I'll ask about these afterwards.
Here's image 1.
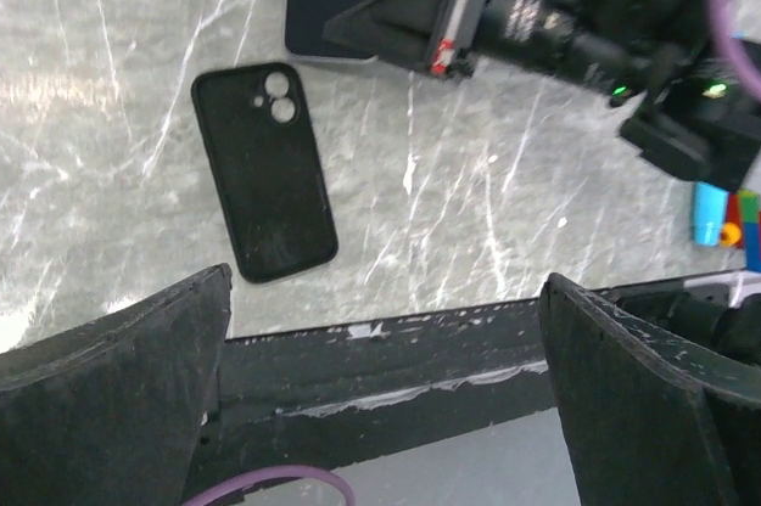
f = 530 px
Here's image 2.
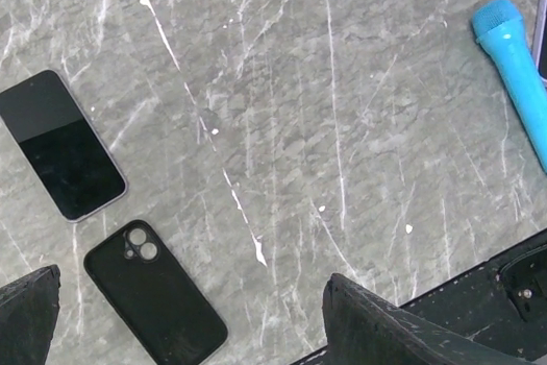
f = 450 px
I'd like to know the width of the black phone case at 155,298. 76 millimeters.
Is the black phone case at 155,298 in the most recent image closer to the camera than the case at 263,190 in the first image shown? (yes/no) No.
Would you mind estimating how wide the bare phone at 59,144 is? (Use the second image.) 70 millimeters.
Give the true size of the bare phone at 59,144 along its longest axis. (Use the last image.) 147 millimeters.
